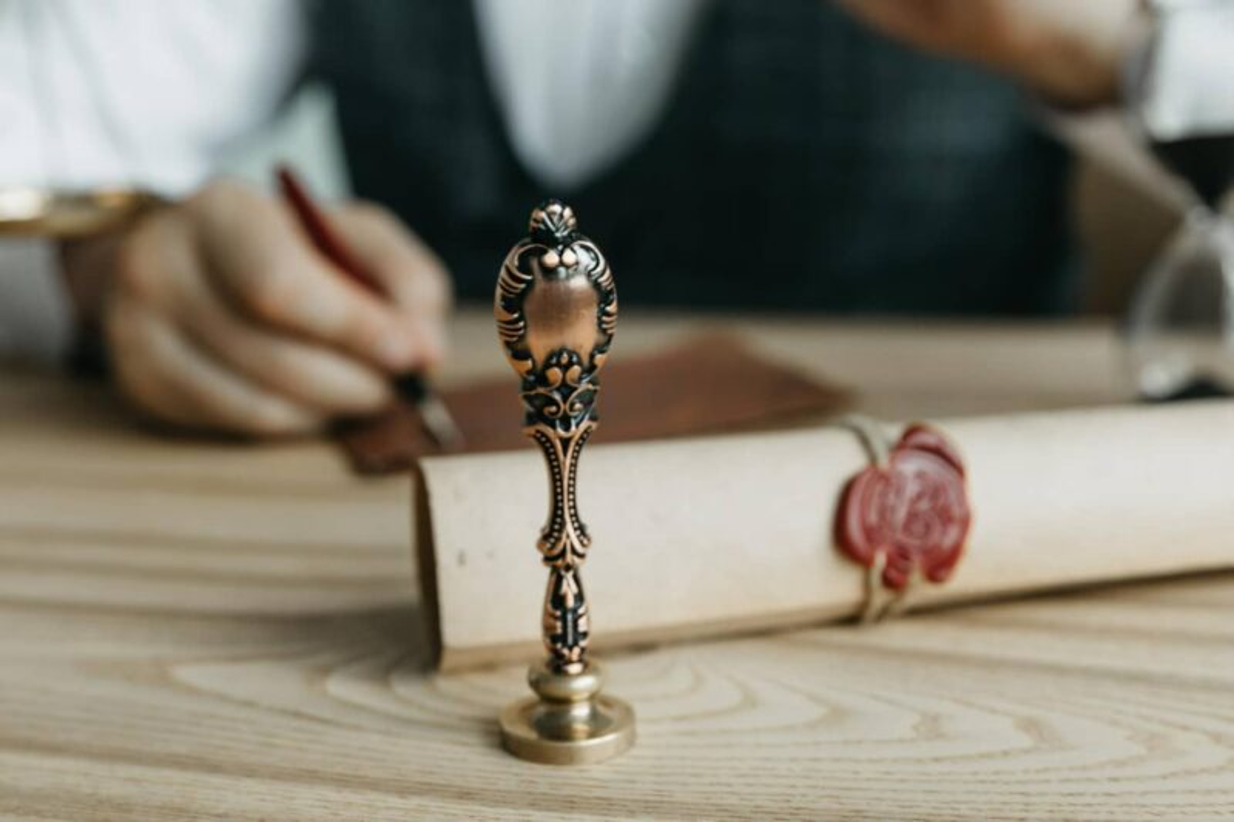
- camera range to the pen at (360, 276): 59.4 centimeters.
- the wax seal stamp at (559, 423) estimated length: 9.7 centimeters.
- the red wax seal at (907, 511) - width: 2.6 centimeters.
